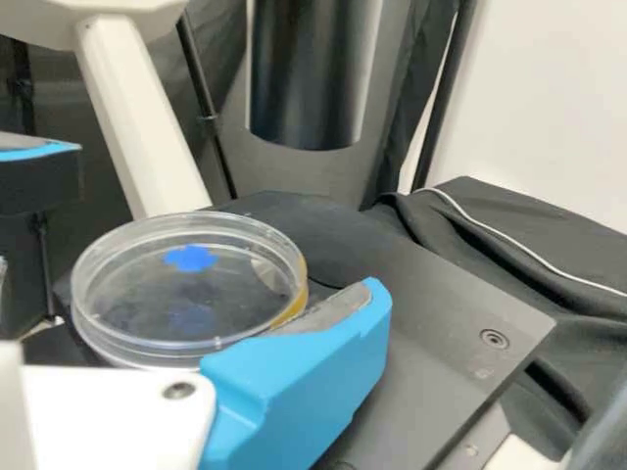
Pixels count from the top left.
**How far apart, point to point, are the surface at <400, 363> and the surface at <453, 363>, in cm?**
2.2 centimeters.

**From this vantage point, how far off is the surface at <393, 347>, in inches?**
7.1 inches.

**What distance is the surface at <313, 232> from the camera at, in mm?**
259 millimeters.

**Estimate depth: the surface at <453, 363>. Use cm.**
17.6 centimeters.

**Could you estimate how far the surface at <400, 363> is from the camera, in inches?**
6.8 inches.

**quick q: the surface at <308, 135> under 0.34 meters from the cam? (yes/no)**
Yes.

